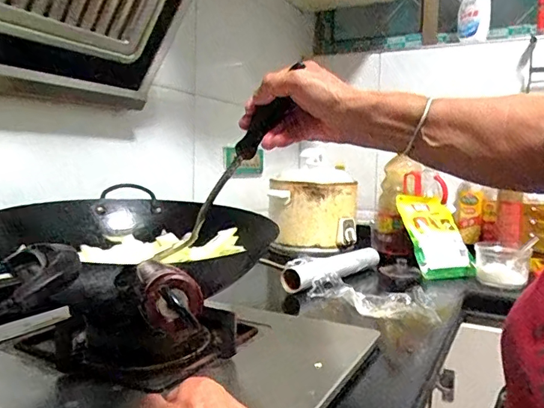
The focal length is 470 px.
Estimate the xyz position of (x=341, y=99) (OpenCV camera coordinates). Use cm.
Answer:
(7.0, -10.5, 46.5)

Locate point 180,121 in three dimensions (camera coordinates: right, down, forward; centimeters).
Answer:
(-22.0, -19.7, 111.5)

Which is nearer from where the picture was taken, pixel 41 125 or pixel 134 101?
pixel 41 125

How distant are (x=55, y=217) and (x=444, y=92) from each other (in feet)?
3.711

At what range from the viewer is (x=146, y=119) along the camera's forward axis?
3.180 ft

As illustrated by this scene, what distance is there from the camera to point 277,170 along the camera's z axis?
4.199 ft

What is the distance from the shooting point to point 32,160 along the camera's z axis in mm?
768

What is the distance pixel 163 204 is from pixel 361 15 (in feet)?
3.618

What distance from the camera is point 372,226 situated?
1.333m

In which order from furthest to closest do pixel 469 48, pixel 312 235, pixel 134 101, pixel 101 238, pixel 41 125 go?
pixel 469 48, pixel 312 235, pixel 134 101, pixel 41 125, pixel 101 238

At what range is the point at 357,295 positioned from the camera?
0.770m

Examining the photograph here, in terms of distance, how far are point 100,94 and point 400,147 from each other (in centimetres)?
56.0

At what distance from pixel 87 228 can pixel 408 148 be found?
477mm

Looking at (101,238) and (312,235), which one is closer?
(101,238)

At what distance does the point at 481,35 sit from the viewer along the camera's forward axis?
130.8 cm

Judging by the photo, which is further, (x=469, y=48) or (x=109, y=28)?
(x=469, y=48)

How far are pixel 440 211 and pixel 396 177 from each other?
0.478 ft

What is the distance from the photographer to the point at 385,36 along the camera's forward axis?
1514 mm

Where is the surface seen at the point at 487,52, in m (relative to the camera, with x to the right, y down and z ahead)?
(0.633, -0.446, 1.354)

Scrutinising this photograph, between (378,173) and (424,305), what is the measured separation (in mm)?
811

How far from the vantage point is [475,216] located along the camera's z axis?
1.276 m

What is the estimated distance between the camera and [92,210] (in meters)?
0.716

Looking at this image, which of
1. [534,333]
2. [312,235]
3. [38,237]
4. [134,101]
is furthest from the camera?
[312,235]
